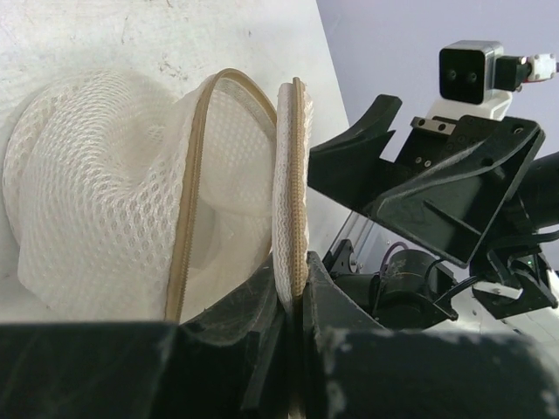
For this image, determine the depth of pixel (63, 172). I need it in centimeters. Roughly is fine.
16 cm
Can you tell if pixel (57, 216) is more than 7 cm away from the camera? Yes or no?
yes
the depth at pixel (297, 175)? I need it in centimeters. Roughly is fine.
11 cm
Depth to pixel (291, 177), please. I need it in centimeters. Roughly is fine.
11 cm
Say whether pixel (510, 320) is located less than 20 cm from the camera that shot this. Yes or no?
no
